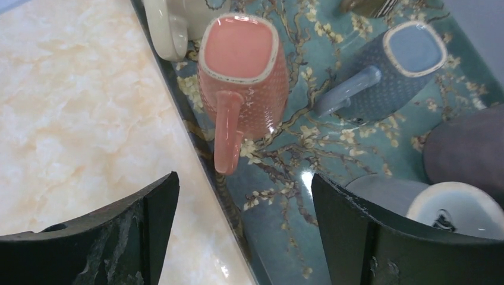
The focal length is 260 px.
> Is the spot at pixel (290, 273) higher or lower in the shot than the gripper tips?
lower
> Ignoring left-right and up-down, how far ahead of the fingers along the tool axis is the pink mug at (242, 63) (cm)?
6.7 cm
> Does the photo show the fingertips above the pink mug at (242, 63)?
nope
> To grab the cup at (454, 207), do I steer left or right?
right
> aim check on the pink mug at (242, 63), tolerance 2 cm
nope
